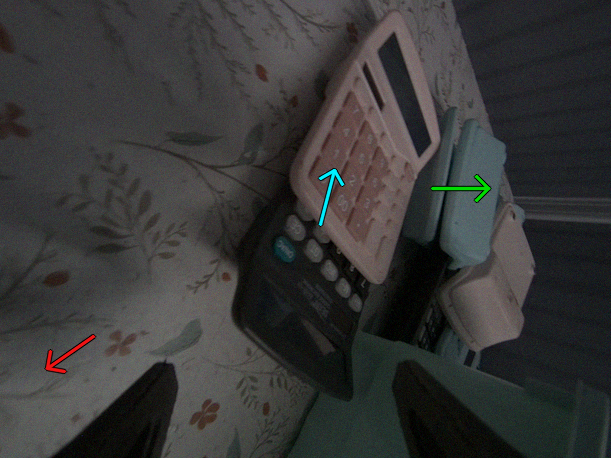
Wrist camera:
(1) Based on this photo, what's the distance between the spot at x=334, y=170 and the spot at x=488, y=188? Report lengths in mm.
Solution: Roughly 179 mm.
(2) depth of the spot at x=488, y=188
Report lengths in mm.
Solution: Roughly 253 mm.
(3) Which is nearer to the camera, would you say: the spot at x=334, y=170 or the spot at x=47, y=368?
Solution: The spot at x=47, y=368.
